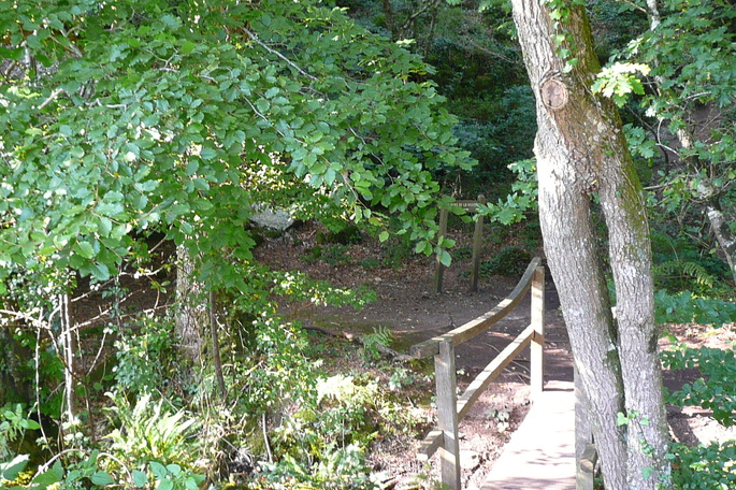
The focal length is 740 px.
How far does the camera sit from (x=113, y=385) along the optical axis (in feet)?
21.8

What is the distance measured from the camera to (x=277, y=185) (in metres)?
5.16

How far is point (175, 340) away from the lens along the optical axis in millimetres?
6231

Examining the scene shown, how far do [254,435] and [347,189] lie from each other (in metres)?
3.82

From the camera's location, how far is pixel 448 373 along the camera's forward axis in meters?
5.26

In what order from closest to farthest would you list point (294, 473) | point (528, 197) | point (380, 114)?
point (380, 114) < point (528, 197) < point (294, 473)

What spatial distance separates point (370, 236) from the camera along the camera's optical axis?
12.4 metres

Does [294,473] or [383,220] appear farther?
[294,473]

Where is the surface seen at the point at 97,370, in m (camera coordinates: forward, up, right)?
(6.94, -1.18, -2.56)

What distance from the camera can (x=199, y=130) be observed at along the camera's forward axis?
2.60 metres

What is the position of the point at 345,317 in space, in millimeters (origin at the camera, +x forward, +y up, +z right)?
(9313, -883, -298)

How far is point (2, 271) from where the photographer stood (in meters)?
2.43

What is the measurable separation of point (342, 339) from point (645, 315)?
4834 mm

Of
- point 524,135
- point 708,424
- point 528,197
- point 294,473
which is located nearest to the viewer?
point 528,197

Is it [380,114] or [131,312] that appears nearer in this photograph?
[380,114]

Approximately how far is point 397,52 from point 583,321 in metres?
1.70

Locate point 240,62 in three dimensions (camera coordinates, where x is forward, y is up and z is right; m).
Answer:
(2.83, 0.71, -0.50)

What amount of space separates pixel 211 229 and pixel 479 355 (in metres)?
5.92

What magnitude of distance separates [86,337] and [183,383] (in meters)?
1.72

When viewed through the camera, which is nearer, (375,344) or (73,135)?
(73,135)

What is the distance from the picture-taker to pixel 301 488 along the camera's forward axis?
571 cm

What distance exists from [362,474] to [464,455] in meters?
1.22

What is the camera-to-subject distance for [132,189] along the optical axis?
2.40 meters
